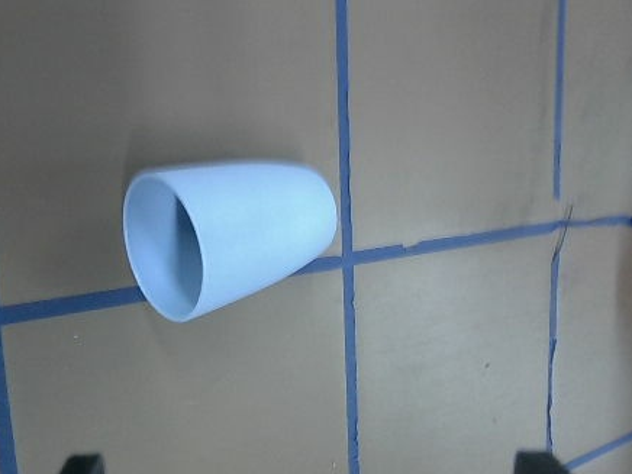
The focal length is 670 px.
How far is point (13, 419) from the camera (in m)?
0.36
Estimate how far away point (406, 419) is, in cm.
52.4
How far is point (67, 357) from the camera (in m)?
0.37
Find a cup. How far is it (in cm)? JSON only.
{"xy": [216, 231], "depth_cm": 34.0}
